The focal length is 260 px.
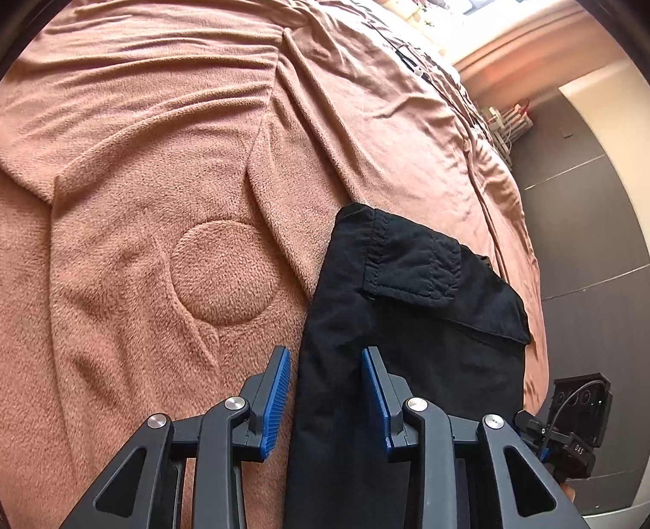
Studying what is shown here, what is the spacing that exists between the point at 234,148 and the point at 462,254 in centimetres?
16.3

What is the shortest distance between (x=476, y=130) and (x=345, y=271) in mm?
651

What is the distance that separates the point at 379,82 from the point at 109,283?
393mm

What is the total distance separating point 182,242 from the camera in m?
0.110

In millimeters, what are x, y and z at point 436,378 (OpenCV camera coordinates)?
(65, 65, 133)

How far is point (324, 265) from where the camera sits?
139 mm

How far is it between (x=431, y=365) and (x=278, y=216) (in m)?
0.120

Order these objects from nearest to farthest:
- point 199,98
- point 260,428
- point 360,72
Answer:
point 260,428 → point 199,98 → point 360,72

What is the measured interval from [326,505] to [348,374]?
69mm

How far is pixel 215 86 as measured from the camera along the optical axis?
152 mm

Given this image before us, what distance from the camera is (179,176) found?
117mm

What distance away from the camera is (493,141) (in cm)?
122.3

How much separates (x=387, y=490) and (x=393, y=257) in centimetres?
12.3

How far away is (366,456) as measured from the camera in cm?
10.2

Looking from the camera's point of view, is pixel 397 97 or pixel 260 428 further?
pixel 397 97

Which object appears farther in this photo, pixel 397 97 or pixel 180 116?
pixel 397 97

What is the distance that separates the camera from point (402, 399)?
76 millimetres

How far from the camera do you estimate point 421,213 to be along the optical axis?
0.246 m

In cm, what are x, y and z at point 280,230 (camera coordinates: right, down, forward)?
(-2.4, -1.8, 13.7)

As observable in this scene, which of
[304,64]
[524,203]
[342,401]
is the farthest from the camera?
[524,203]

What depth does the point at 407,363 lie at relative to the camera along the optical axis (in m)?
0.129

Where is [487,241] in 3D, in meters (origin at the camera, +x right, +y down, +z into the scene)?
(0.255, -0.040, 0.357)

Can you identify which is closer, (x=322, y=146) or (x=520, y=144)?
(x=322, y=146)
